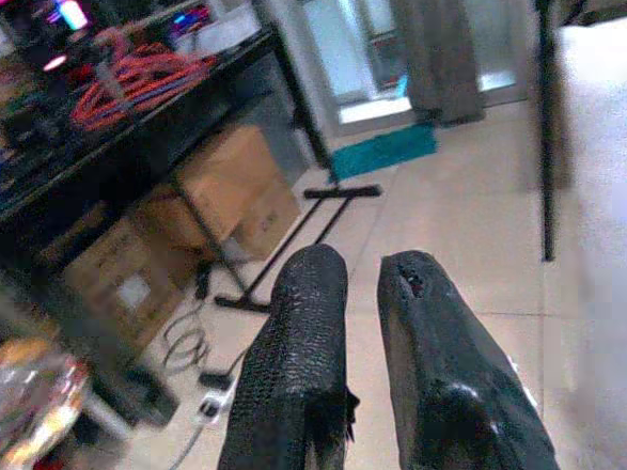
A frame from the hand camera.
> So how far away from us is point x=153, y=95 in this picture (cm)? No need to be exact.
That's 107 cm.
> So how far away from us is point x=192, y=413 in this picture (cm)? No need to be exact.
That's 114 cm.
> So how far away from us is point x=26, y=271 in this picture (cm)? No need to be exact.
That's 94 cm.
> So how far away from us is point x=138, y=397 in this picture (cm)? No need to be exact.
That's 111 cm.
